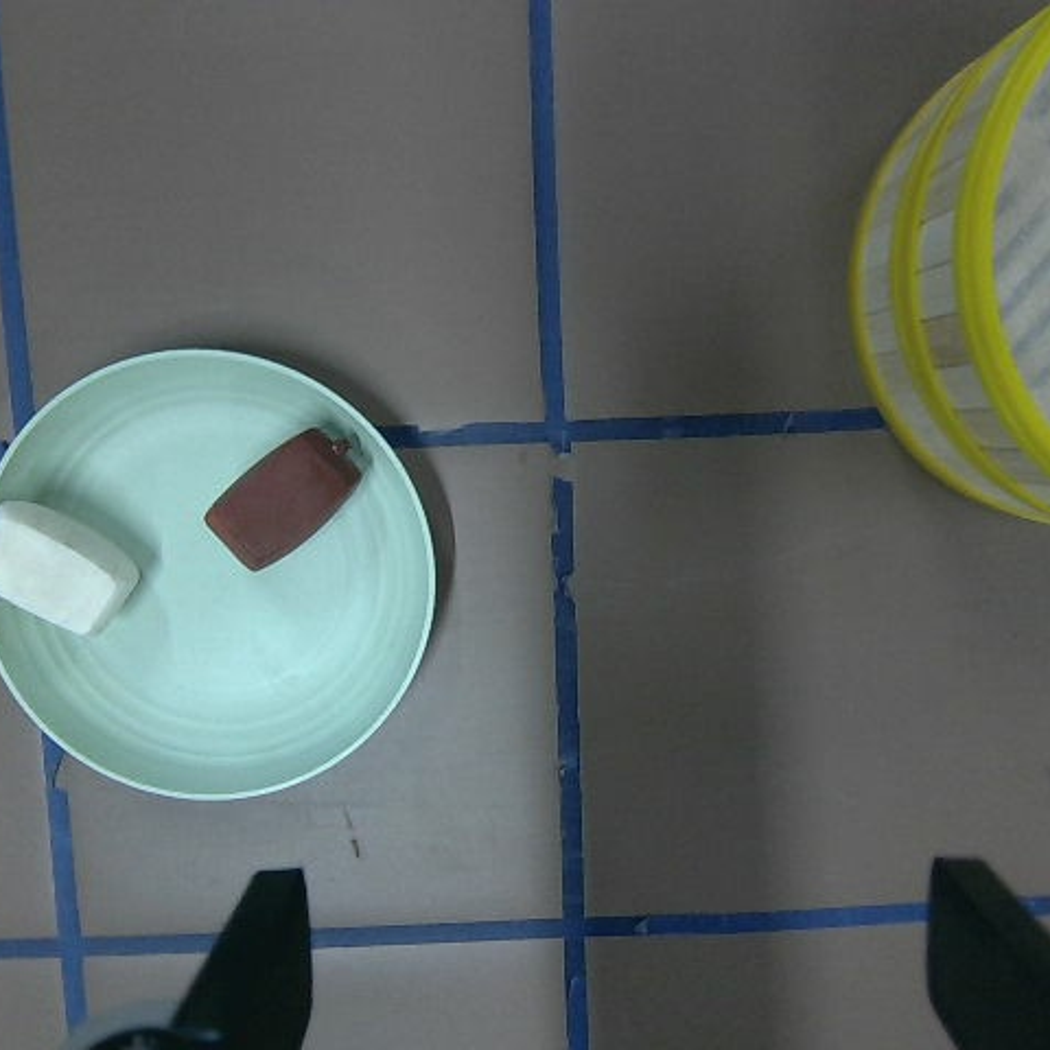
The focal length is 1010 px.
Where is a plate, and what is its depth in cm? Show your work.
Pixel: (329, 679)
Opposite edges: (103, 775), (303, 376)
Size in pixels = sqrt((303 - 103)^2 + (775 - 376)^2) = 446 px
True size ≈ 20.1 cm
Distance from the camera = focal length * true size / size in pixels = 1010 * 20.1 / 446 = 45.5 cm
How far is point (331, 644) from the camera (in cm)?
46.8
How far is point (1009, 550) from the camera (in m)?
0.474
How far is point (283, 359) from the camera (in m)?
0.459
